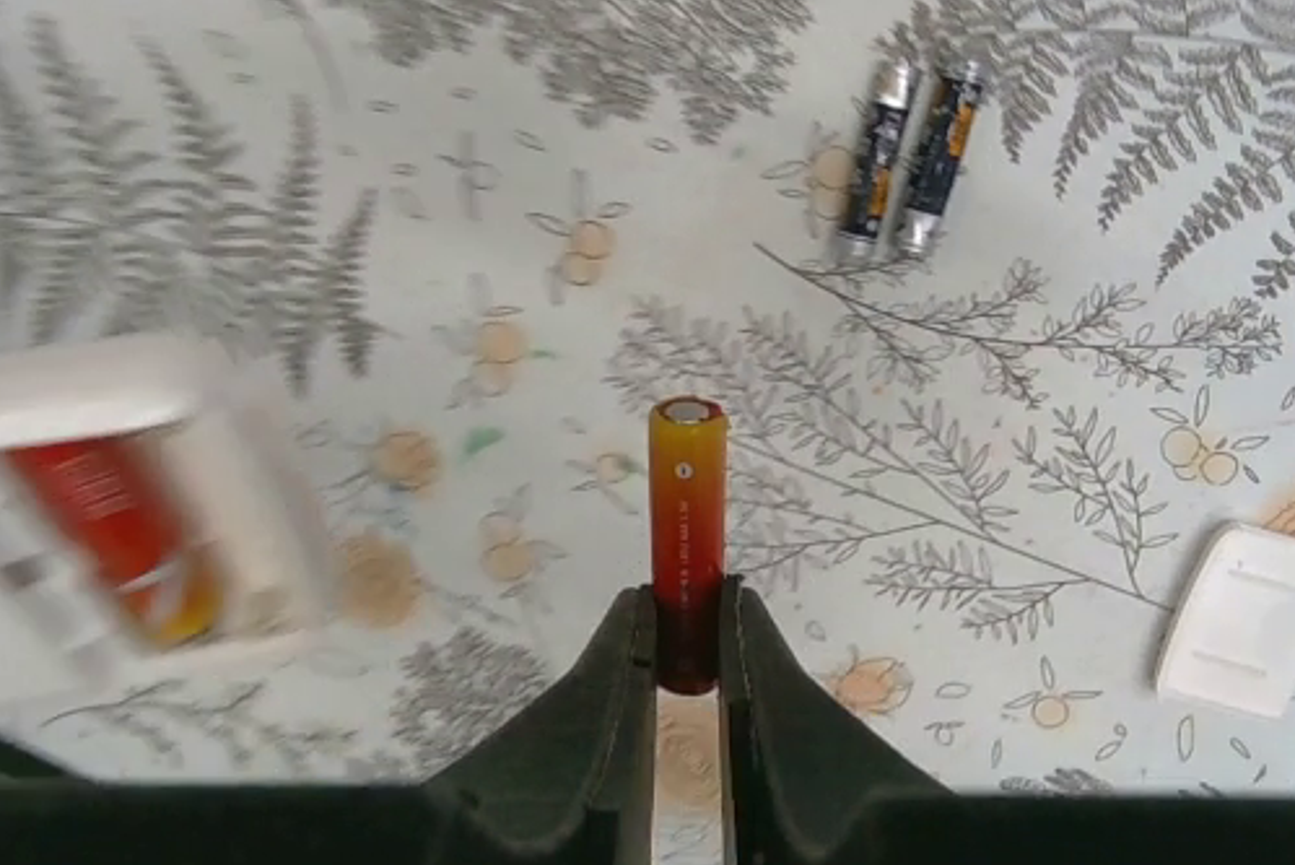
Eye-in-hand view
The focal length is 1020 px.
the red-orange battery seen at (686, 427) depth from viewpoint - 13 cm
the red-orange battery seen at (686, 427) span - 4 cm
